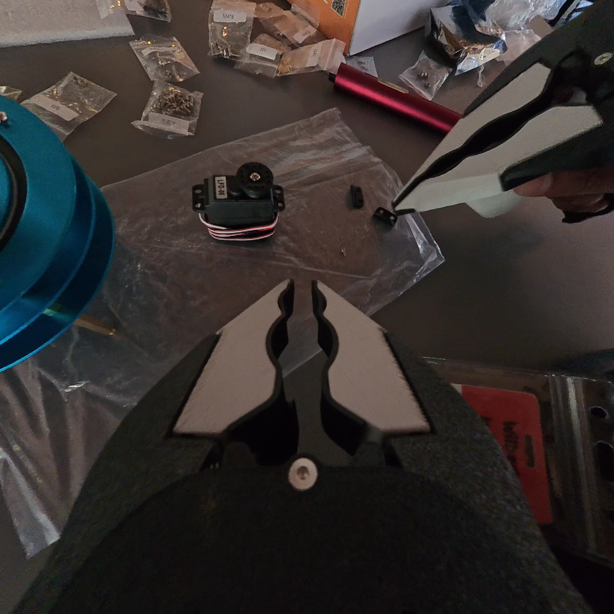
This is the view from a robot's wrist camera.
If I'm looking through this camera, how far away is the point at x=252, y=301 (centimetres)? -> The depth is 17.4 centimetres.
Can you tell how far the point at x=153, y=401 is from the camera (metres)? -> About 0.070 metres.
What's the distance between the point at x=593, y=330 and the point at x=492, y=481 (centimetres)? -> roughly 25.6 centimetres
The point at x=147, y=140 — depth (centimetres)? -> About 19.8 centimetres from the camera.
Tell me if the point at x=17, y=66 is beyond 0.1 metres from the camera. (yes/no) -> Yes
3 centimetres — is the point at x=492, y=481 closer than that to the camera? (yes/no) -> No
